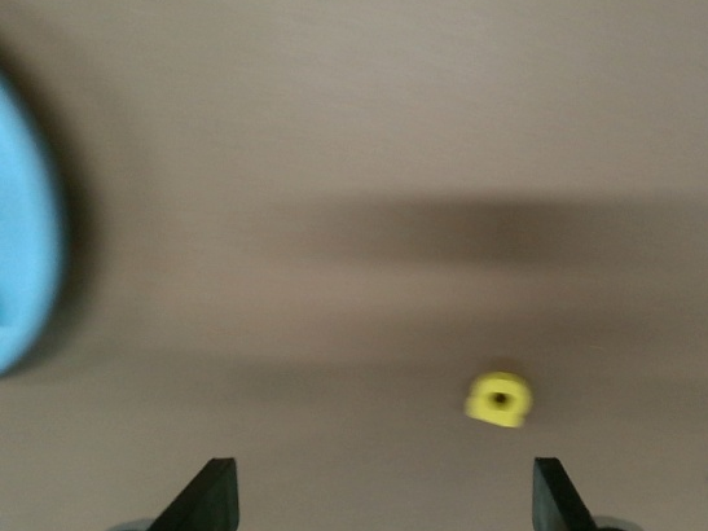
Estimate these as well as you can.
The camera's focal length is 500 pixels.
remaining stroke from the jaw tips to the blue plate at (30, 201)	5.7 centimeters
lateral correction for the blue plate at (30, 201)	15.6 centimeters to the left
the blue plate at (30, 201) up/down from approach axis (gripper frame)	9.1 centimeters up
